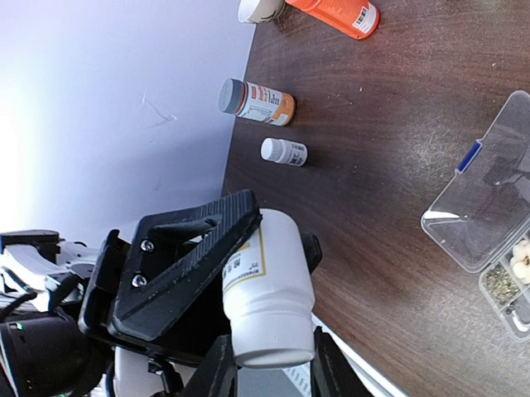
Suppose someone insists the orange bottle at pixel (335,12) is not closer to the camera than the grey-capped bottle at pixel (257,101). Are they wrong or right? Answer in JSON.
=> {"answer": "wrong"}
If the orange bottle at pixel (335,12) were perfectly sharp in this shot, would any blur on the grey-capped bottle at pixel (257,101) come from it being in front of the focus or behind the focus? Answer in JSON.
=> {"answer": "behind the focus"}
